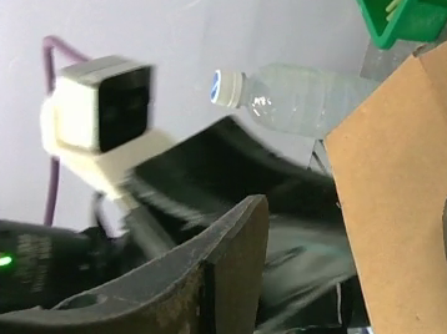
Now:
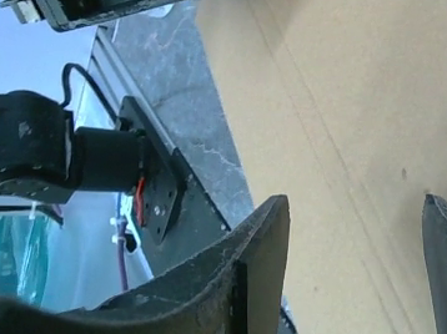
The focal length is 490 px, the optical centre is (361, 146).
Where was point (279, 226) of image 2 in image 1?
on the gripper
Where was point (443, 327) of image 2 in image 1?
on the gripper
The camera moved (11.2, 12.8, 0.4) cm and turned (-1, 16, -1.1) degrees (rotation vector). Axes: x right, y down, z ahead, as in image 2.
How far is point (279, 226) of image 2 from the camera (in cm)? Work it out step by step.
In image 1: it moves with the camera, so can't triangulate
Depth by eye: about 13.1 cm
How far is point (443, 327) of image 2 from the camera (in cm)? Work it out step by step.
In image 1: it moves with the camera, so can't triangulate
Depth by eye: about 11.4 cm
